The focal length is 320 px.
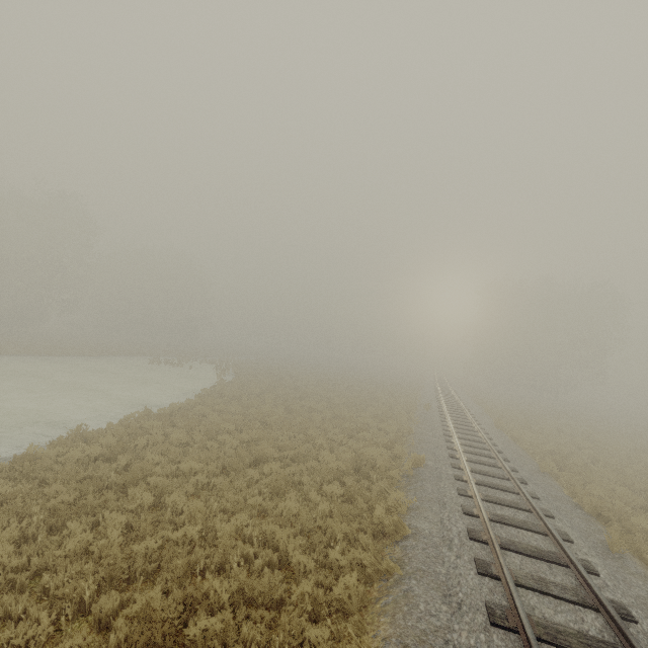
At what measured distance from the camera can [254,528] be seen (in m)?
7.22

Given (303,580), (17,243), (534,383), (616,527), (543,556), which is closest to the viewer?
(303,580)

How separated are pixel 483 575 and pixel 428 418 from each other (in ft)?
51.7

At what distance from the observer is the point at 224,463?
35.2 ft

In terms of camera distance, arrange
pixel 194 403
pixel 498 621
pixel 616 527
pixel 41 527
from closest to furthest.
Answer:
1. pixel 498 621
2. pixel 41 527
3. pixel 616 527
4. pixel 194 403

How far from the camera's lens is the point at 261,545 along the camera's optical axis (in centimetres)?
716

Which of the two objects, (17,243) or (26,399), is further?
(17,243)

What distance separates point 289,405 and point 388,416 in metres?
6.55

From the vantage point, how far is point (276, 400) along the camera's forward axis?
2162 cm

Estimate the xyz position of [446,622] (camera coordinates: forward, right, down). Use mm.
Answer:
(5223, 1967, 4806)

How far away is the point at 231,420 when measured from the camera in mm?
15023

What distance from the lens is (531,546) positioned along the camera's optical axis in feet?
24.2

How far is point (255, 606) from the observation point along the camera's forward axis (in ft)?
18.6

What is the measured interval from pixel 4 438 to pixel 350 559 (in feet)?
42.9

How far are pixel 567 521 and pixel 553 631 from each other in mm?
5223

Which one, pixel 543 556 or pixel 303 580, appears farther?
pixel 543 556

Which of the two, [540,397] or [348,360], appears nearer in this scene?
[540,397]
